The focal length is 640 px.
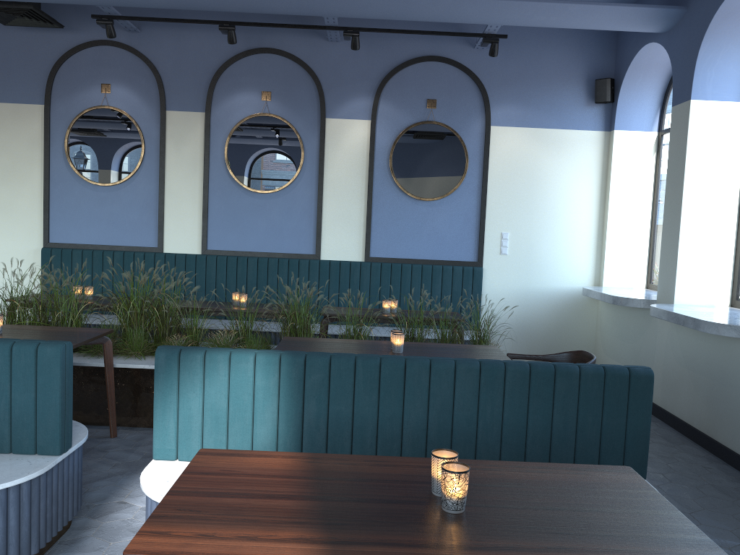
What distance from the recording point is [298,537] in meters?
1.56

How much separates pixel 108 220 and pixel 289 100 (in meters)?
2.36

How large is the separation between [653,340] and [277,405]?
13.5 ft

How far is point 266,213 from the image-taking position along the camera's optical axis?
22.9ft

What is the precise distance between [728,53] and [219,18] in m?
4.88

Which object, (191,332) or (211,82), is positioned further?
(211,82)

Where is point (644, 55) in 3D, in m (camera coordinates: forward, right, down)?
(6.35, 2.72, -2.20)

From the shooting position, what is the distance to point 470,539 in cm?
159

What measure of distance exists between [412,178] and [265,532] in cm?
569

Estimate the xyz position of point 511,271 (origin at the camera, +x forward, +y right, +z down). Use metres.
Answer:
(7.05, 1.55, -0.07)

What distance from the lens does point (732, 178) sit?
208 inches

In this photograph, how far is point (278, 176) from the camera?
6.94 m

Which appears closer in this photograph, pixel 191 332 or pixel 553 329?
pixel 191 332

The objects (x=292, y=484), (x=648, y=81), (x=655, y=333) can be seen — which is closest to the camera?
(x=292, y=484)

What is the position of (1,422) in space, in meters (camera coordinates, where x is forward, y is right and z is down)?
(2.81, -1.62, 0.63)

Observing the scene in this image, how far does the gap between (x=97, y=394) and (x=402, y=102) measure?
13.9ft

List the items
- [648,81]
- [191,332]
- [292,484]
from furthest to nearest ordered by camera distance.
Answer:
[648,81]
[191,332]
[292,484]

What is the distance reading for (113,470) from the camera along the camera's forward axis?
12.6 ft

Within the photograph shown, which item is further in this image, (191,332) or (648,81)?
(648,81)

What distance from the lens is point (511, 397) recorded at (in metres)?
2.82

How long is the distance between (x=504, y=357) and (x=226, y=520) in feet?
8.67

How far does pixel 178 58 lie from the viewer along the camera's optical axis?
22.5 feet

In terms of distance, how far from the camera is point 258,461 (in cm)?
205
